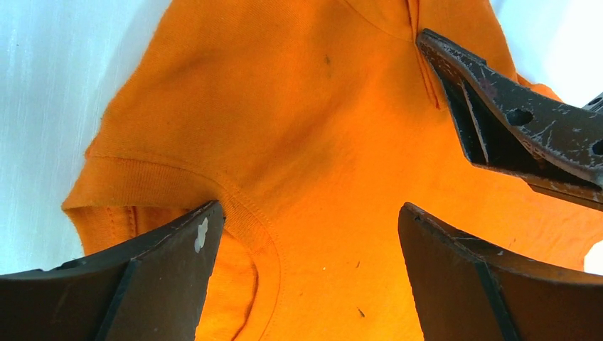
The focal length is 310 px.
[INFO] claw tip to the orange cloth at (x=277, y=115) distance (cm): 5
